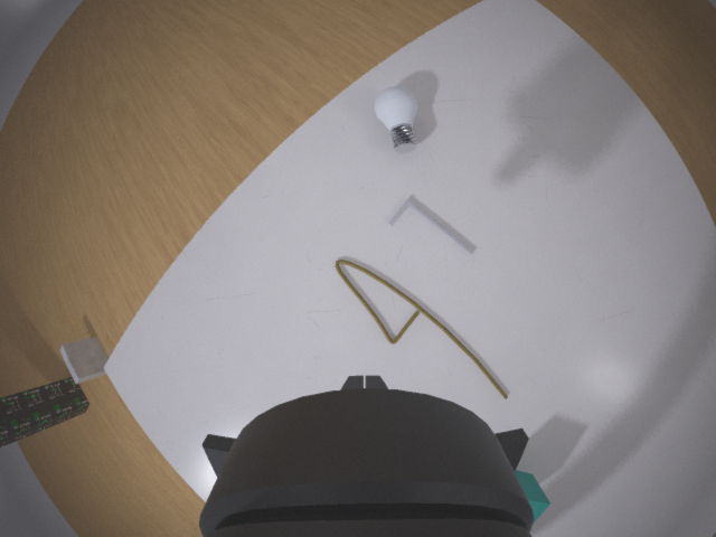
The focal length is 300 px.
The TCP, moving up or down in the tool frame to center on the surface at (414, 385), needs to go 6.1 centimetres down.
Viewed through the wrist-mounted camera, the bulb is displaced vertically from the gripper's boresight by 13.6 centimetres up.
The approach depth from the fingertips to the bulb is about 10.1 centimetres.
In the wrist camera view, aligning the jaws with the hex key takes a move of 5.0 centimetres to the right and 6.0 centimetres up.
